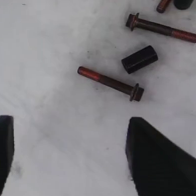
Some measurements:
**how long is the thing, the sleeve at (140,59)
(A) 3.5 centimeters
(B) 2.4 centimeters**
(A)

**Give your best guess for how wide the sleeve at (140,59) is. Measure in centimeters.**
1.7 centimeters

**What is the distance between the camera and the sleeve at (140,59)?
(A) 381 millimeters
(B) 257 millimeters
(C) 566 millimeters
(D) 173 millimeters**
(B)

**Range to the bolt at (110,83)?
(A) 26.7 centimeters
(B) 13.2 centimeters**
(A)

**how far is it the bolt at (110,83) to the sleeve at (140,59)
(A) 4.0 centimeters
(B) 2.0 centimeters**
(A)

